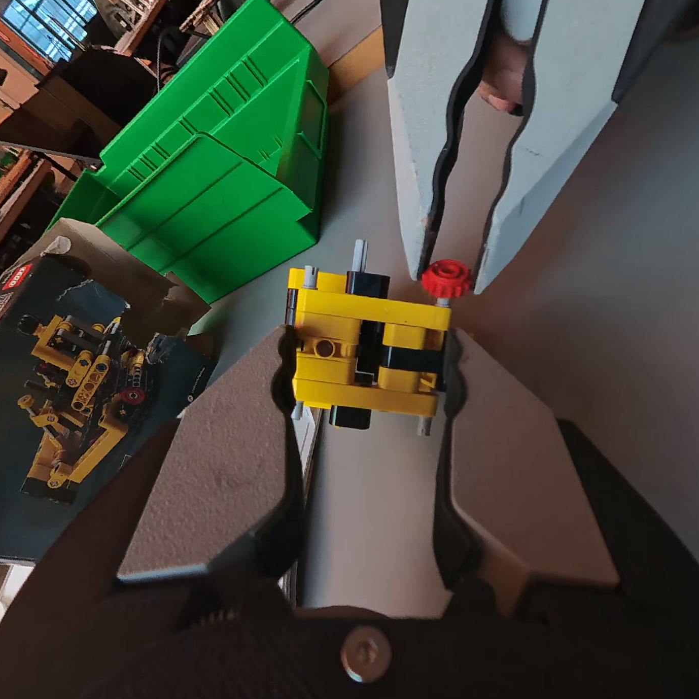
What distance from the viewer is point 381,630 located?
0.164 feet

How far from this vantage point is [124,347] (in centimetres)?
25.2

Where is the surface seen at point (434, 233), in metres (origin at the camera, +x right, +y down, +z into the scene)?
(0.030, -0.039, 0.142)

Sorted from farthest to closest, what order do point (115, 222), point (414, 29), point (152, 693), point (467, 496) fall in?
point (115, 222) → point (414, 29) → point (467, 496) → point (152, 693)

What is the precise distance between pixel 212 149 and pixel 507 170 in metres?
0.175

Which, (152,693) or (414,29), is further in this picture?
(414,29)

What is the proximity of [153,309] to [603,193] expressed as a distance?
0.958 ft

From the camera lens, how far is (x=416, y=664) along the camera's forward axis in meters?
0.047

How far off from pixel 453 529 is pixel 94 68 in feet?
9.299

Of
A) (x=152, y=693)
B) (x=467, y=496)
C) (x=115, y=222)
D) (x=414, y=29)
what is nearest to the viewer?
(x=152, y=693)

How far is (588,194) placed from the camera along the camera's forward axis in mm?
183

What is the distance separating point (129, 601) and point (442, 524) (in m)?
0.050

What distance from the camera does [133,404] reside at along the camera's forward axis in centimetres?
25.4

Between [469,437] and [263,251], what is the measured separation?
10.10 inches

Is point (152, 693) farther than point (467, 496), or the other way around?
point (467, 496)

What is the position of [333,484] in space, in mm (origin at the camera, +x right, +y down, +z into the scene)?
(-7, 64, 190)

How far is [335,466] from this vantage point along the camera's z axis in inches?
7.64

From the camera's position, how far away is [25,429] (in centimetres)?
20.5

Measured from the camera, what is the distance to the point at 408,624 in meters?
0.051

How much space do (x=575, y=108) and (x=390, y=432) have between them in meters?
0.135

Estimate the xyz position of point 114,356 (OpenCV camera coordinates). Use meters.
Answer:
(-0.137, 0.006, 0.248)

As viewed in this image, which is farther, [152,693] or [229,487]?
[229,487]

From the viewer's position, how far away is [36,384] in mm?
212
